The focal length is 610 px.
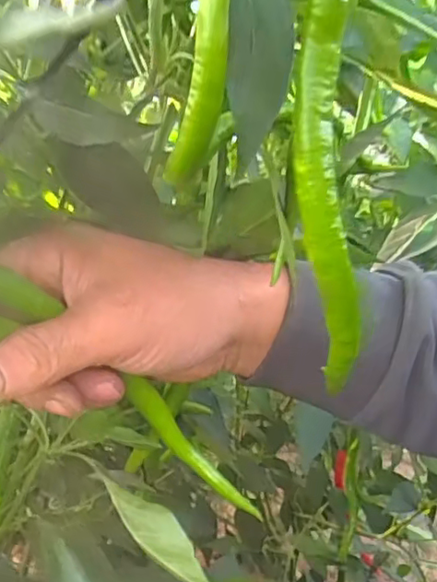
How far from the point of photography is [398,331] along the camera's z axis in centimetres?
31.2

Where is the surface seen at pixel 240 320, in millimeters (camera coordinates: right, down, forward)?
(10, 15, 287)

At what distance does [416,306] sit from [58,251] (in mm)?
178

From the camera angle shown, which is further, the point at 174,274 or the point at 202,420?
the point at 202,420

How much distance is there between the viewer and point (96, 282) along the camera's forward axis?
264mm

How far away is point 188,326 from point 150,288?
2.2 cm

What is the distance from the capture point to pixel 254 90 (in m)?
0.183

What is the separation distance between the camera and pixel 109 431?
0.336 m

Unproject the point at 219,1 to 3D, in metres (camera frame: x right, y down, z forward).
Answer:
(0.000, -0.067, 0.170)

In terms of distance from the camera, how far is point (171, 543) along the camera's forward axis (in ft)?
0.881

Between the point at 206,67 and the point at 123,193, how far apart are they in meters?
0.140

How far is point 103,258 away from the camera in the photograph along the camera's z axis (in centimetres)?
27.4

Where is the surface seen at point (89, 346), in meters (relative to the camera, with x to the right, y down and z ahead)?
(-0.051, 0.023, 0.244)

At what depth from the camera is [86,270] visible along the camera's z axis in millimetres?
269

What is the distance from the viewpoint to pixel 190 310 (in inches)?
10.63

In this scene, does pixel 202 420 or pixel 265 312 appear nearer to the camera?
pixel 265 312

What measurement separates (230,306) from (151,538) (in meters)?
0.114

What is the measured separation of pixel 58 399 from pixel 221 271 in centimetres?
9.7

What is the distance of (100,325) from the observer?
0.809ft

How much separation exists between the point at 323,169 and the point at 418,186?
11.96 inches
